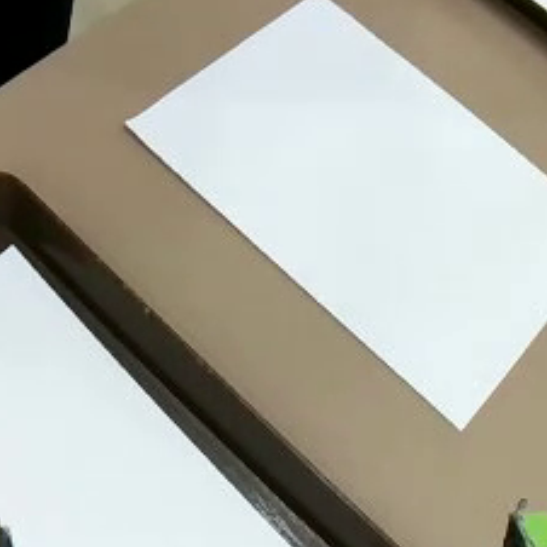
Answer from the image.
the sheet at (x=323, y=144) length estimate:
295 mm.
